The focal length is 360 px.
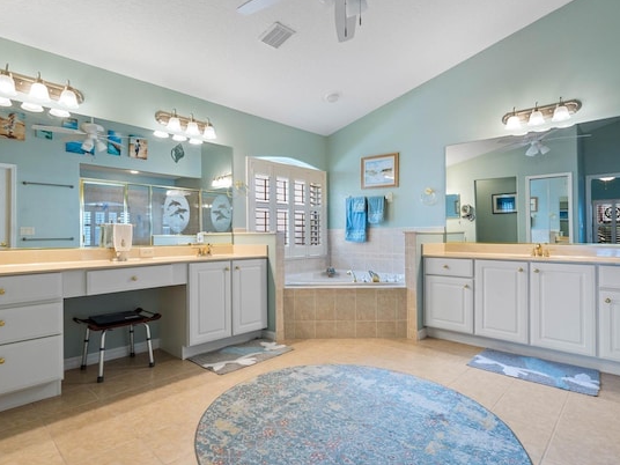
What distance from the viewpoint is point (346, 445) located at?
5.85 feet

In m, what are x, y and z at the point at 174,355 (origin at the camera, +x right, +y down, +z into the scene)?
(-1.19, 1.08, 3.10)

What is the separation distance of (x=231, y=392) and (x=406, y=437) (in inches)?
44.8

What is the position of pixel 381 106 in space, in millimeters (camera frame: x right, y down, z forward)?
(946, -1679, 4825)

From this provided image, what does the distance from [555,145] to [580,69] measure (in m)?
0.67

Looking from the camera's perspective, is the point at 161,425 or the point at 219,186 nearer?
the point at 161,425

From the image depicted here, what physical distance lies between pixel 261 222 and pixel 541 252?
3017mm

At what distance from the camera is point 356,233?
197 inches

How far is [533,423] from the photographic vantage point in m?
2.01

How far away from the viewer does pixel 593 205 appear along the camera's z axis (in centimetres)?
315

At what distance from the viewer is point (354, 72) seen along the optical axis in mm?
3927

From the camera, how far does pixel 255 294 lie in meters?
3.44

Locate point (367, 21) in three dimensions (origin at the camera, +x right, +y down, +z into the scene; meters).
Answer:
(0.50, -1.85, 3.15)

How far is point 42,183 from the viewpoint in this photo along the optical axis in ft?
8.47

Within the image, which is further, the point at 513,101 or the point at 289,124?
the point at 289,124

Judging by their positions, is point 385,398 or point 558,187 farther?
point 558,187

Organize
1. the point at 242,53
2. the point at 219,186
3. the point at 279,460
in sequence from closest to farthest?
the point at 279,460, the point at 242,53, the point at 219,186

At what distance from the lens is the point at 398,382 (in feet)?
8.29

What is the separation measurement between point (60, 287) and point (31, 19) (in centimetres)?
187

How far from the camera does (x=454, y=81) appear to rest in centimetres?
414

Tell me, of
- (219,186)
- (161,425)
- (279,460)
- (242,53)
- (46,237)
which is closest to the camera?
(279,460)

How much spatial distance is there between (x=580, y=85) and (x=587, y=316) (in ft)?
6.79

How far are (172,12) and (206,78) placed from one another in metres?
0.87
